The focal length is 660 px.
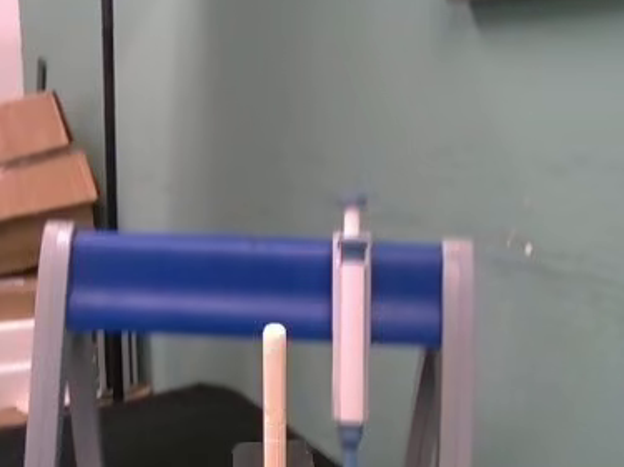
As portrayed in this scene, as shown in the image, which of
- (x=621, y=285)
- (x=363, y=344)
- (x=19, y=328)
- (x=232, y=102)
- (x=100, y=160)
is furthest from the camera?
(x=100, y=160)

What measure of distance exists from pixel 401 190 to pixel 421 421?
0.459m

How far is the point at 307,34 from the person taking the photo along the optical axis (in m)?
1.057

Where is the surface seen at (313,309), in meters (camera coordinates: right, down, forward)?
(0.000, 0.052, 0.447)

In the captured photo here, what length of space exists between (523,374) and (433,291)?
42.5 cm

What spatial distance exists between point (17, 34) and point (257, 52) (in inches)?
63.96

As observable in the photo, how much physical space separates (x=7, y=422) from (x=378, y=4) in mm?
1319

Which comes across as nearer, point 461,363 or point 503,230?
point 461,363

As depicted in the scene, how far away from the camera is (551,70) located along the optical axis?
748 mm

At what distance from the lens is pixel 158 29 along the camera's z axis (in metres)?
1.460

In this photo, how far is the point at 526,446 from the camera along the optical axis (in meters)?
0.830

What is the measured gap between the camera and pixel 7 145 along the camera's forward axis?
1.622 meters

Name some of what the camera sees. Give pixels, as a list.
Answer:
- rod (275, 432)

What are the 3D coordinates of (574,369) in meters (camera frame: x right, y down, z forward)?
(0.290, 0.152, 0.769)

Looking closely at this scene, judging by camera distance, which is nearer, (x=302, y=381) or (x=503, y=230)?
(x=503, y=230)

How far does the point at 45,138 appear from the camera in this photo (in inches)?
65.17

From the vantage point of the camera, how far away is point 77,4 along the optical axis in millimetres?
1862

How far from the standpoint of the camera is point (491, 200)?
0.828 meters
